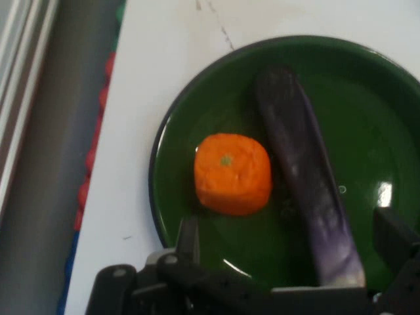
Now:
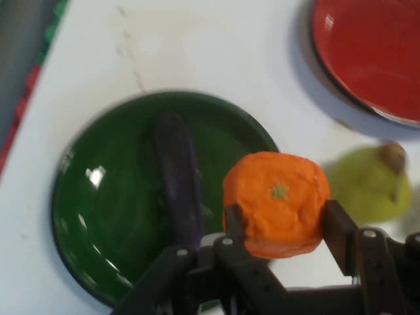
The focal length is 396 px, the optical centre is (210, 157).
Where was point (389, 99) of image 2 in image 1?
out of view
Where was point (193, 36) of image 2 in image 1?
out of view
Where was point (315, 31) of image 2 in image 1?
out of view
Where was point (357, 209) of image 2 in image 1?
out of view
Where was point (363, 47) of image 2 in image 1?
out of view
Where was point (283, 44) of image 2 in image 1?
out of view
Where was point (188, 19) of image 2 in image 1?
out of view
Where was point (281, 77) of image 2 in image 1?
out of view
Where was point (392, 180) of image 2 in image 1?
out of view
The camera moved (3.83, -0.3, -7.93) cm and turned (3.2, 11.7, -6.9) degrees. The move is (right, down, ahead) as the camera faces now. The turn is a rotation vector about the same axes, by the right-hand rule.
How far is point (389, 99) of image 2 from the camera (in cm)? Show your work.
Same point in image 1: out of view, so can't triangulate
Depth ≈ 45.2 cm
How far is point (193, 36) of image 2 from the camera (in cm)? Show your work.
Same point in image 1: out of view, so can't triangulate
Depth ≈ 46.3 cm
